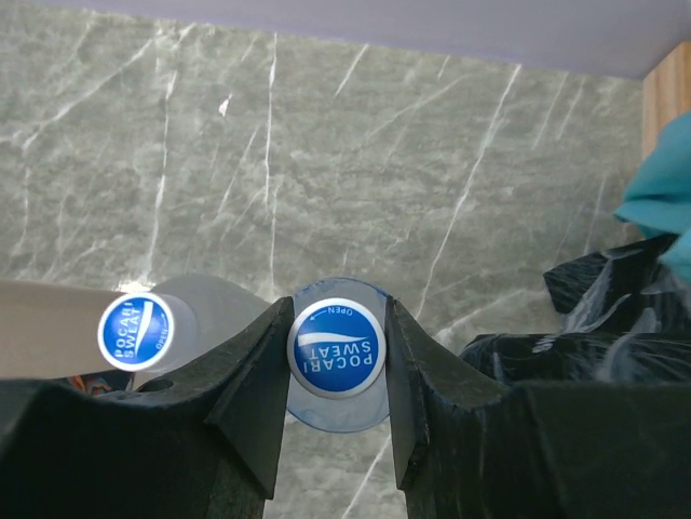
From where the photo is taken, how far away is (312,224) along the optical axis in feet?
1.245

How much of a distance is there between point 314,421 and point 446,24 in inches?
14.81

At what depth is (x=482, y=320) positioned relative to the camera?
0.358 m

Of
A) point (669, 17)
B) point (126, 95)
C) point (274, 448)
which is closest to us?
point (274, 448)

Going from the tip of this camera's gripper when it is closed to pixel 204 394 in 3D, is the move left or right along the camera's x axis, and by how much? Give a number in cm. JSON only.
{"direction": "left", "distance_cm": 1.9}

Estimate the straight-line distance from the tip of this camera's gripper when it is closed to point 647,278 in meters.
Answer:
0.211

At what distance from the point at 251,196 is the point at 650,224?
0.305m

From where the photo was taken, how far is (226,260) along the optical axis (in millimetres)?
374

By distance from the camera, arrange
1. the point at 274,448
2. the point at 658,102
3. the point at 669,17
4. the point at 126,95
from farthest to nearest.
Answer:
the point at 126,95
the point at 658,102
the point at 669,17
the point at 274,448

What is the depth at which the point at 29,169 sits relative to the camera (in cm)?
39.7

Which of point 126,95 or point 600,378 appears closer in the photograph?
point 600,378

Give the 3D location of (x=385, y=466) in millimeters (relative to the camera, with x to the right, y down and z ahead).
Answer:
(26, 166, 335)

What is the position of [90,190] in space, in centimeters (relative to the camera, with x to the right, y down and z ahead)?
(-24.5, -6.1, 39.1)

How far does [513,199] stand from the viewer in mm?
380

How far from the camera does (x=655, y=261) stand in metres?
0.254

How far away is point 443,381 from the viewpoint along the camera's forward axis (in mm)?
78

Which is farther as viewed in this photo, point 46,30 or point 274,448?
point 46,30

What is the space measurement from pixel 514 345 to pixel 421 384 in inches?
4.77

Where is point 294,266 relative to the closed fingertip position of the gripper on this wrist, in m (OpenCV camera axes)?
(-0.047, -0.010, 0.222)

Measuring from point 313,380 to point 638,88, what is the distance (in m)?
0.445

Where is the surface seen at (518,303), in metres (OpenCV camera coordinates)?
(0.140, 0.039, 0.360)

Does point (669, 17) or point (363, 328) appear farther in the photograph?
point (669, 17)

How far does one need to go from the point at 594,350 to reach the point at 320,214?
0.904 ft

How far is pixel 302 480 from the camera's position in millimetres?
334

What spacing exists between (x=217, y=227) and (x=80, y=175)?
0.144m

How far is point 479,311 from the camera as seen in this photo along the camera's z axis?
0.359 metres

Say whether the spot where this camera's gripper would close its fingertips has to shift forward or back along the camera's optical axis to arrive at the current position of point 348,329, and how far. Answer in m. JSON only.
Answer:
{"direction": "back", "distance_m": 0.026}
